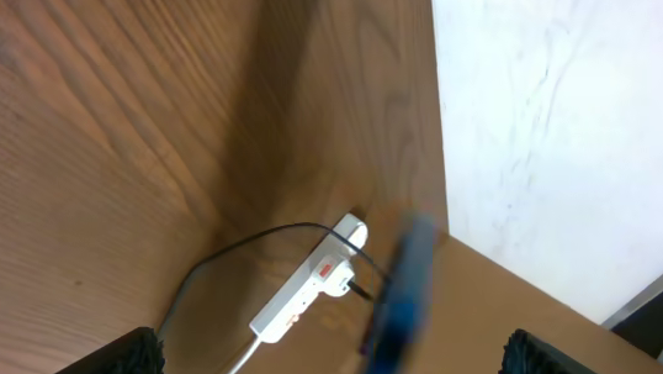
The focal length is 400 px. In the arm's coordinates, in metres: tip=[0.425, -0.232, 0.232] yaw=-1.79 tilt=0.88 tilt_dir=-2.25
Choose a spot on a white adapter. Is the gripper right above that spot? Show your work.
White adapter: pixel (324, 272)
Going straight down, the gripper lands at: (1, 49)
Gap right in the picture: about 0.184 m
Gap up in the picture: about -0.337 m
Picture right, in the arm's axes = (cos(yaw), sin(yaw)) = (cos(-1.79), sin(-1.79)) = (-0.217, -0.976)
Picture up, in the arm's axes = (-sin(yaw), cos(yaw)) = (0.976, -0.217)
Move = gap right * picture right + gap up * picture up = 0.184 * (-0.217, -0.976) + (-0.337) * (0.976, -0.217) = (-0.369, -0.106) m
New position = tip + move = (0.425, -0.232) + (-0.369, -0.106) = (0.056, -0.338) m
Length of the move = sqrt((-0.369)^2 + (-0.106)^2) = 0.384 m
Lined up (within 0.02 m)? 0.384 >= 0.02, so no
